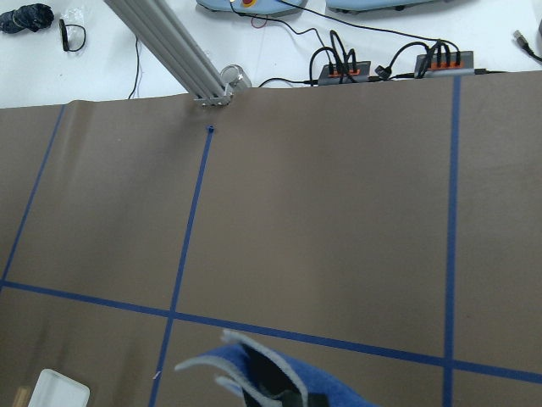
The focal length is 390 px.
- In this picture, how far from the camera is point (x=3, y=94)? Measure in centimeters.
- It's roughly 116 centimeters from the lens.
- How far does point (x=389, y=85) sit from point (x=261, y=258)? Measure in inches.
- Somewhere around 13 inches.
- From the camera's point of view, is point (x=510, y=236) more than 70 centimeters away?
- No.
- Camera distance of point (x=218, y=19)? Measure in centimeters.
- Roughly 94 centimeters.
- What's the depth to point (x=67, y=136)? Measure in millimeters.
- Maybe 836 millimeters.
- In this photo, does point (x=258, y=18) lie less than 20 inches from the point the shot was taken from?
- No.
